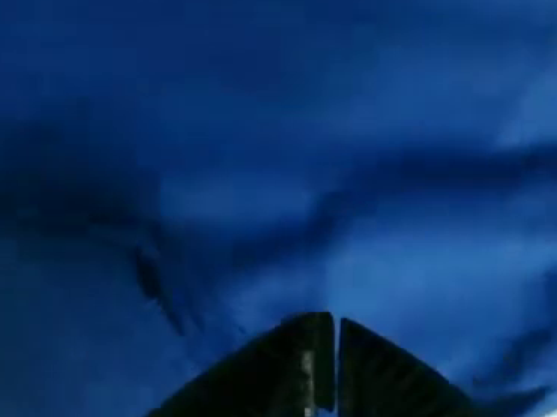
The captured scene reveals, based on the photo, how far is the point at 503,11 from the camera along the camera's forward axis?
0.152m

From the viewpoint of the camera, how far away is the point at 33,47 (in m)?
0.170

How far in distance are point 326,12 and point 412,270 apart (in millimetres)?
64

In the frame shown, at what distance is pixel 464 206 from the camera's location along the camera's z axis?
158 mm

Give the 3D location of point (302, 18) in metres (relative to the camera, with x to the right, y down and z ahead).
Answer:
(0.006, -0.043, 0.158)

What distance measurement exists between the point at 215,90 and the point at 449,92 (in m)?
0.055

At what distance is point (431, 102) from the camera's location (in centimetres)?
15.7

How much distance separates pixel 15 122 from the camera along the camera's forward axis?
0.173 meters

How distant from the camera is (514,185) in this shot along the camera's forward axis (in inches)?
6.15

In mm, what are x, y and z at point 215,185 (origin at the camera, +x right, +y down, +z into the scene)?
(-15, -6, 168)

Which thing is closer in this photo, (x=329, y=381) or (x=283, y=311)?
(x=329, y=381)

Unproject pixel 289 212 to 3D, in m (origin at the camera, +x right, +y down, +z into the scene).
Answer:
(0.003, 0.001, 0.166)

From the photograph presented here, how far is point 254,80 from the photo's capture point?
0.163 meters

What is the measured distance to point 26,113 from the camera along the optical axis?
172mm

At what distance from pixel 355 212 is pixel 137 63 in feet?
0.202

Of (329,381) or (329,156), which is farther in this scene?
(329,156)

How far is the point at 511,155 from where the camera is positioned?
15.6 cm

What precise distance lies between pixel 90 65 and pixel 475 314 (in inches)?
4.37

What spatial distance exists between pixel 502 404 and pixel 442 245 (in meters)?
0.049

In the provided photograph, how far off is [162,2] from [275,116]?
0.036m
